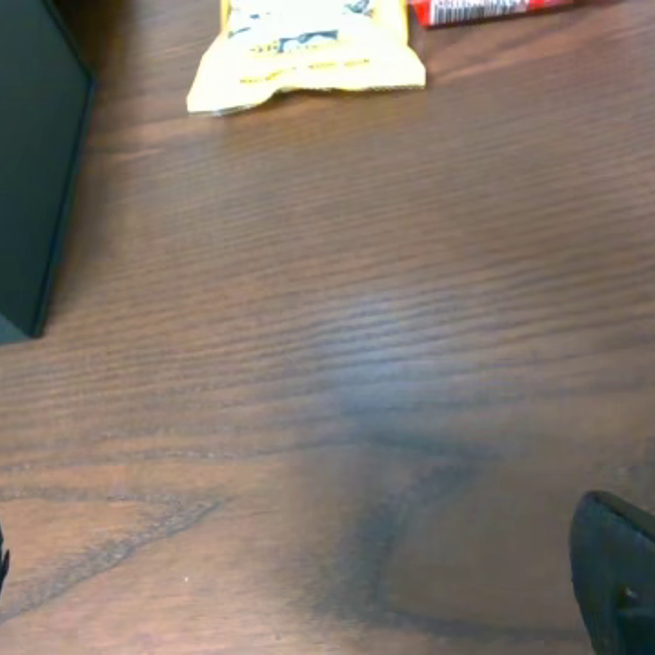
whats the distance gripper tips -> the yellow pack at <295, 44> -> About 24.6 centimetres.
